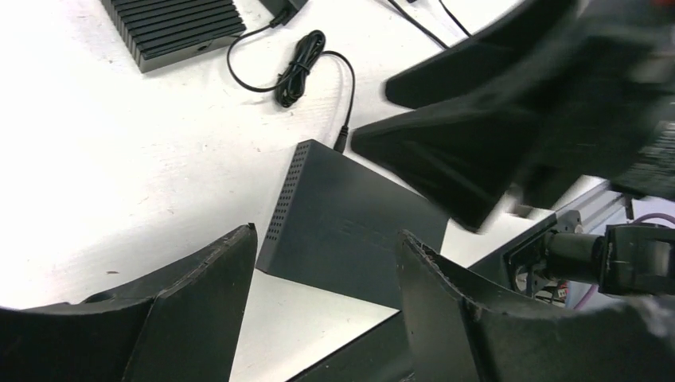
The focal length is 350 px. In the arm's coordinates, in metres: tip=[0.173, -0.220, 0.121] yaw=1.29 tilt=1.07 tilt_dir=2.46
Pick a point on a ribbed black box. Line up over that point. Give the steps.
Ribbed black box: at (172, 29)
Where the gripper would land: (239, 226)
Error right in the picture ~ -0.051 m
Error up in the picture ~ 0.114 m
Picture right, in the arm's axes = (cos(yaw), sin(yaw)) = (cos(1.29), sin(1.29)) = (0.277, 0.961)
Picture up, in the arm's axes = (-sin(yaw), cos(yaw)) = (-0.961, 0.277)
Move = error right * picture right + error up * picture up = -0.051 * (0.277, 0.961) + 0.114 * (-0.961, 0.277) = (-0.124, -0.017) m
Goal = tip + move = (0.173, -0.220) + (-0.124, -0.017) = (0.049, -0.237) m
Length of the move = sqrt((-0.124)**2 + (-0.017)**2) = 0.125 m
Lined up before the move (within 0.02 m)? 0.125 >= 0.02, so no
